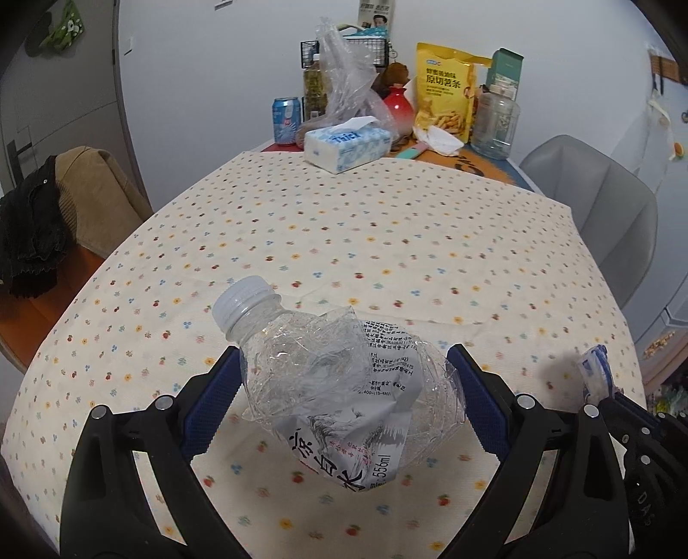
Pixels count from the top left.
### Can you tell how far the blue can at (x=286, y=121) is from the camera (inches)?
20.0 inches

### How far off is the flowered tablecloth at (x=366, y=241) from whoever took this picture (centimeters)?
27.9 centimeters

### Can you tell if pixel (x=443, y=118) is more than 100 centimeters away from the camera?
No

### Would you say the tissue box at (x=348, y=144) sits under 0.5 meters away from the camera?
Yes

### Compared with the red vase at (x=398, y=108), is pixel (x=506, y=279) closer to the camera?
Yes

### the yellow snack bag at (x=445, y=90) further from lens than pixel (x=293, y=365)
Yes

